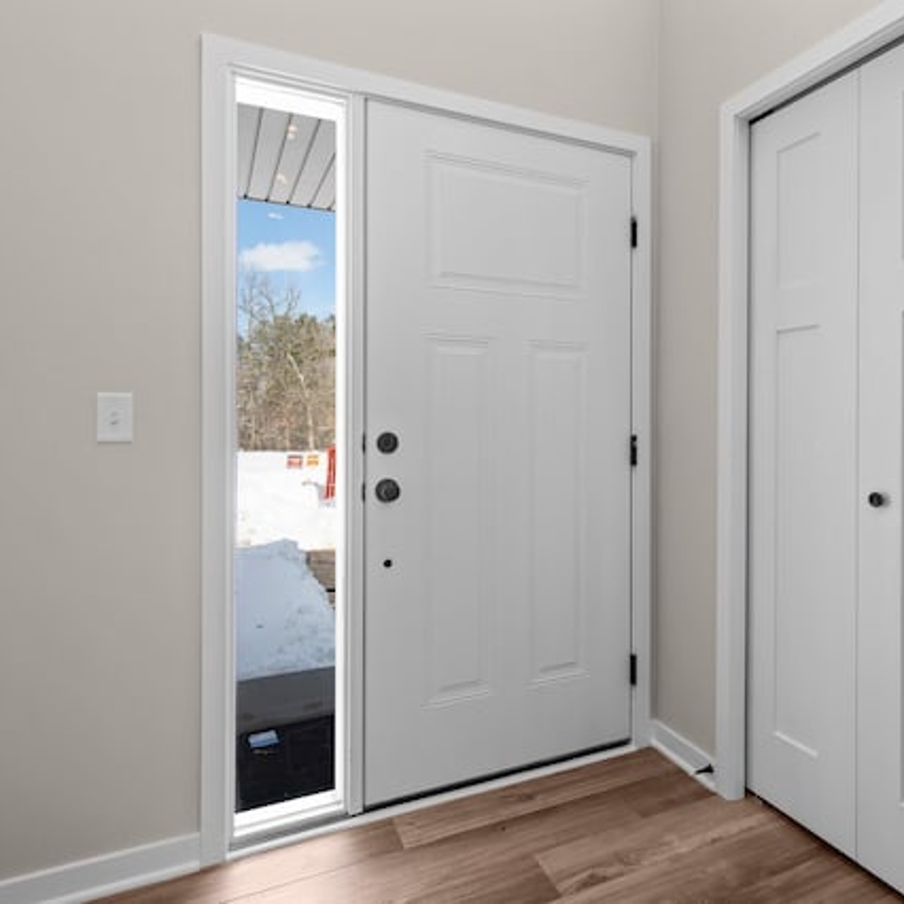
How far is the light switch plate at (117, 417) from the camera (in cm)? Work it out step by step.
Endpoints: (114, 392), (114, 443)
True span ≈ 12.6 cm
Span in pixels = 443 - 392 = 51 px
Focal length ≈ 680 px
Distance from the camera = focal length * true span / span in pixels = 680 * 12.6 / 51 = 168.0 cm
